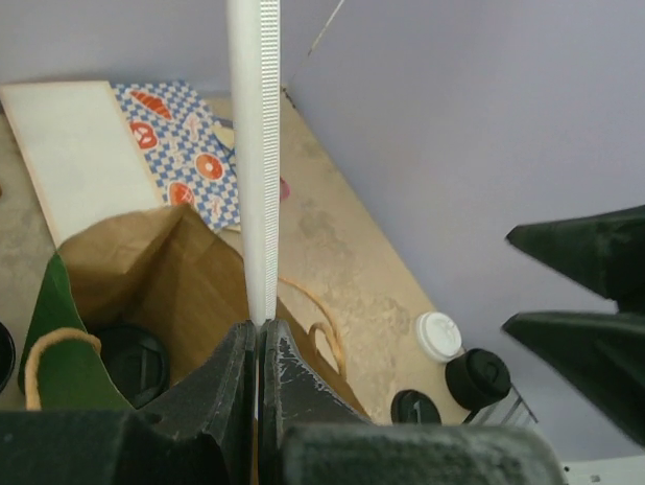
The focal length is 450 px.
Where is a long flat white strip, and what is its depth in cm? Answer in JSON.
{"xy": [254, 157], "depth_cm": 11.4}
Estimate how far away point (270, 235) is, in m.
0.126
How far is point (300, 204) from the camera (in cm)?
79.3
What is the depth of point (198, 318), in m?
0.386
